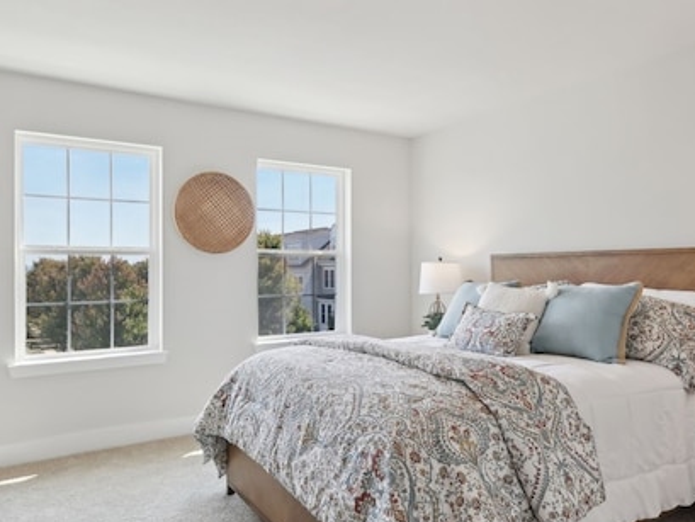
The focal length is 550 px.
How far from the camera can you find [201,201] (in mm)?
3964

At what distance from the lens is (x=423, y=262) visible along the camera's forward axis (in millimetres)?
4669

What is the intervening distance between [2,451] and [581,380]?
10.8 feet

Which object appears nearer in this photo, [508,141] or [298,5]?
[298,5]

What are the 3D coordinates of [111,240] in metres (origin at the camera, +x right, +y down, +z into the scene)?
(-1.63, -0.14, 3.79)

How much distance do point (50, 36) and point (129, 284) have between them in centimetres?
165

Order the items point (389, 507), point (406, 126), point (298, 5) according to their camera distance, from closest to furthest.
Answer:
point (389, 507) → point (298, 5) → point (406, 126)

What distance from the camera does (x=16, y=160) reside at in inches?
135

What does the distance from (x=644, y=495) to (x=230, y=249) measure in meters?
3.01

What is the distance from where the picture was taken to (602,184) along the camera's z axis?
348cm

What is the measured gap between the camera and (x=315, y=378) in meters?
2.21

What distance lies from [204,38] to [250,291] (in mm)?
1942

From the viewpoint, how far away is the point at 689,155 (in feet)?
9.95

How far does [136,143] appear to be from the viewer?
380 cm

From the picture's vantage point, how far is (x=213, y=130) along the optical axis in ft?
13.4

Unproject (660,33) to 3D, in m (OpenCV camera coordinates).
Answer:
(1.62, -1.18, 2.83)

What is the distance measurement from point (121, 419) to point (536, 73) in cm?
354

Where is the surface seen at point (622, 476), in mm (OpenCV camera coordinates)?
(1058, 830, 2077)

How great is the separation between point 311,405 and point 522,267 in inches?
92.1

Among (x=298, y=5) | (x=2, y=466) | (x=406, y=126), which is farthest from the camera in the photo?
(x=406, y=126)

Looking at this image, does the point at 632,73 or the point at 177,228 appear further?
the point at 177,228

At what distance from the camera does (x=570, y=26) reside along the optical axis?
108 inches

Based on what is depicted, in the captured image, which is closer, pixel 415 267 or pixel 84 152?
pixel 84 152
